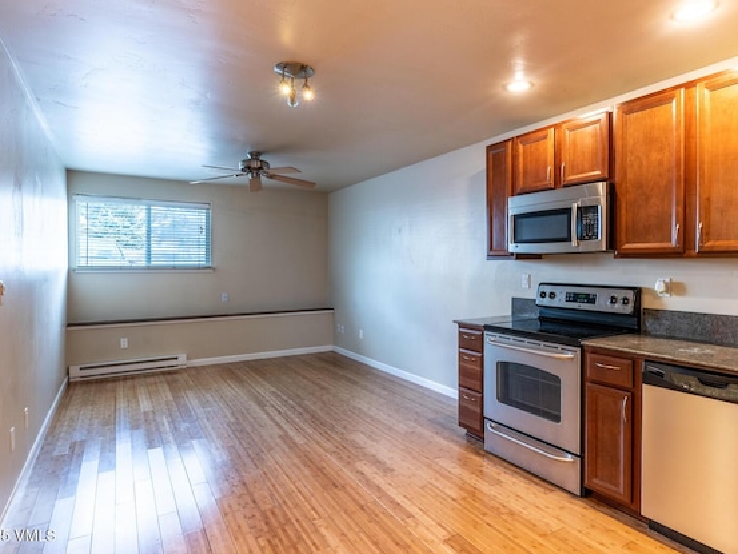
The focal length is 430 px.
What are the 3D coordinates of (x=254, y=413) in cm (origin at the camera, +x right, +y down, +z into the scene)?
(-105, 126, 406)

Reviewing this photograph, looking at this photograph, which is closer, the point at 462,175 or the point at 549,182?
the point at 549,182

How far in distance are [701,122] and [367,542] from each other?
9.13 feet

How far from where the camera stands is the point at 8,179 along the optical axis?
251cm

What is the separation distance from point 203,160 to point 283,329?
2734 millimetres

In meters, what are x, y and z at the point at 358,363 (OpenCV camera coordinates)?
(-0.14, 1.20, 5.98)

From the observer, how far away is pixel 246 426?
3740 mm

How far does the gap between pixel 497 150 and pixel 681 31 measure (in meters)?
1.48

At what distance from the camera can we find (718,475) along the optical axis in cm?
190

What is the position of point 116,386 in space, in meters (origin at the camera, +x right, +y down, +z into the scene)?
(-2.85, 1.24, 5.05)

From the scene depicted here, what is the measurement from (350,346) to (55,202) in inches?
152

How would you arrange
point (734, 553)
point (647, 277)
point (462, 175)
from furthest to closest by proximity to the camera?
point (462, 175), point (647, 277), point (734, 553)

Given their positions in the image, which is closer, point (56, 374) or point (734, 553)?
point (734, 553)

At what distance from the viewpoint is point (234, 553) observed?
210 centimetres

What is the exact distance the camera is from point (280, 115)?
334cm

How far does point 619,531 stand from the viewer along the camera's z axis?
7.17 ft

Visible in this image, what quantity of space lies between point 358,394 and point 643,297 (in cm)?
286

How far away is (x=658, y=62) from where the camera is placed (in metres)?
2.37

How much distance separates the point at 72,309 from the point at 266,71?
444cm

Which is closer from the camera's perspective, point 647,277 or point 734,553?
point 734,553

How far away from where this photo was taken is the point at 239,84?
278 cm

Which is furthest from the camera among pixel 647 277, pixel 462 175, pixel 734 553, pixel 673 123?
pixel 462 175

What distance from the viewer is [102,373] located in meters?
5.39
